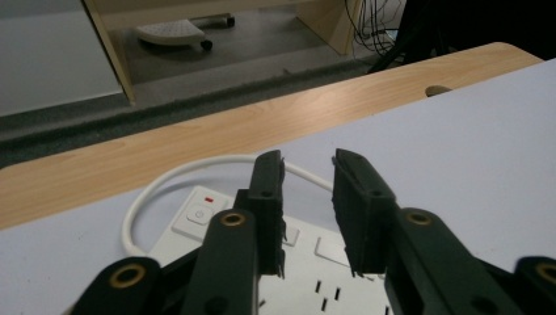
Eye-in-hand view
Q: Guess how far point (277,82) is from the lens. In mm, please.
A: 1481 mm
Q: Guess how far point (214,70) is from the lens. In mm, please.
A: 1538 mm
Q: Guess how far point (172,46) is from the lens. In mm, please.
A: 1689 mm
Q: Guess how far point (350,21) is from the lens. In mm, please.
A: 1499 mm
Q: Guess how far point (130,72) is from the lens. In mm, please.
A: 1503 mm
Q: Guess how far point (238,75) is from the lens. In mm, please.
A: 1513 mm
